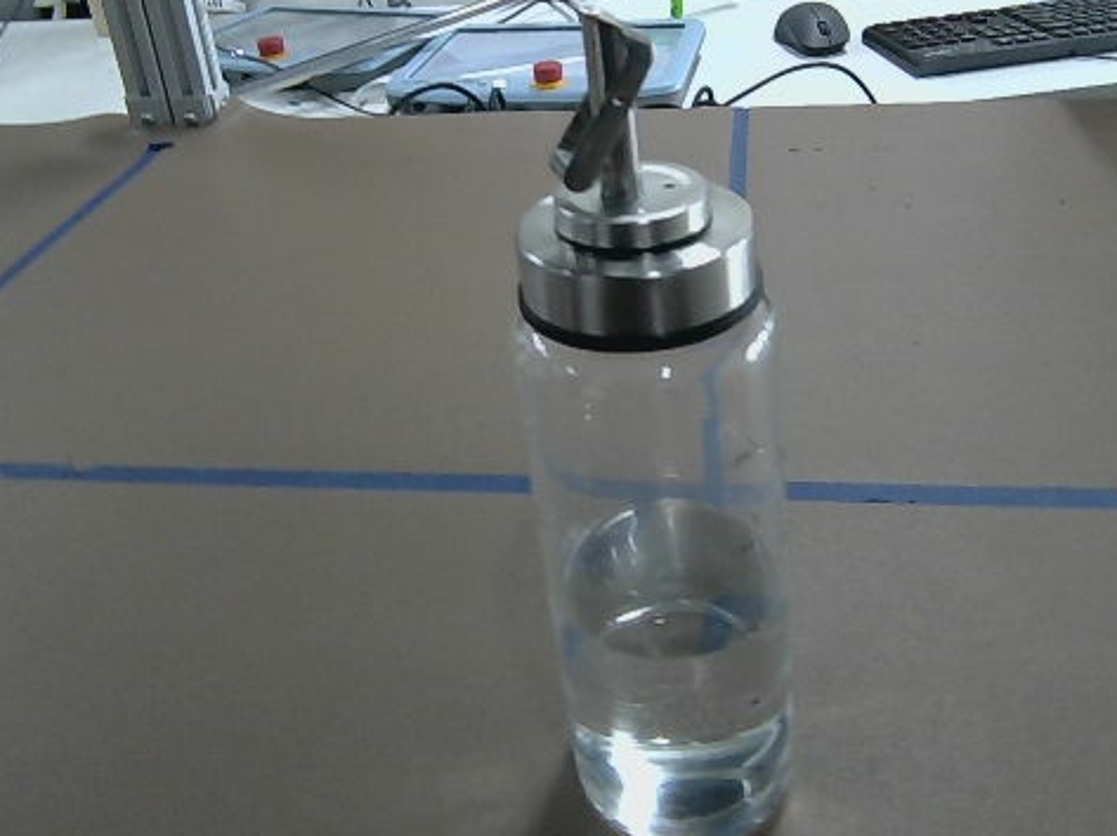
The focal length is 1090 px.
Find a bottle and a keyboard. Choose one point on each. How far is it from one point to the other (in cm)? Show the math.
Bottle: pixel (645, 322), depth ≈ 21.2 cm
Keyboard: pixel (1078, 27), depth ≈ 111.0 cm
Difference in the image plane ≈ 55.2 cm
Depth difference = 111.0 − 21.2 = 89.8 cm
Distance = √(difference in the image plane² + depth difference²) = √(55.2² + 89.8²) = 105.4 cm
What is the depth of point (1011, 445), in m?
0.413
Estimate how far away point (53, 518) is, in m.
0.416
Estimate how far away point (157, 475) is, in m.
0.434
